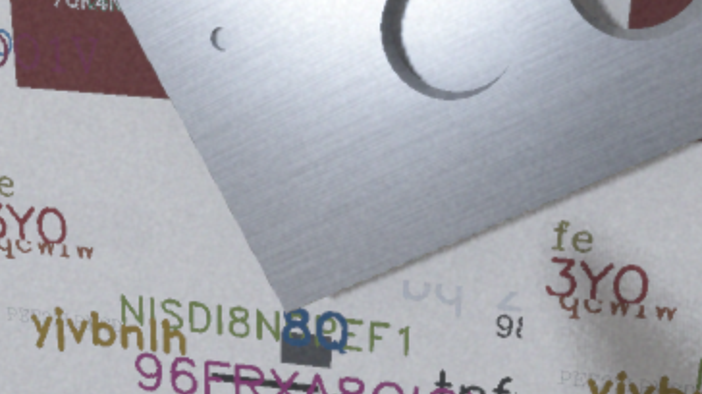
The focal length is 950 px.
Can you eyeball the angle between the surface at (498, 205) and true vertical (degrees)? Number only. 90
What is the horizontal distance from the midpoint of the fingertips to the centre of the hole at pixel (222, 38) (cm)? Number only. 9.6
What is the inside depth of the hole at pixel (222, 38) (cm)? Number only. 0.3
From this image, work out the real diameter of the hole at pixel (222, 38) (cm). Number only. 0.7
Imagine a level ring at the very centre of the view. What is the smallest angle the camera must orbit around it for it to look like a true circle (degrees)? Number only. 21
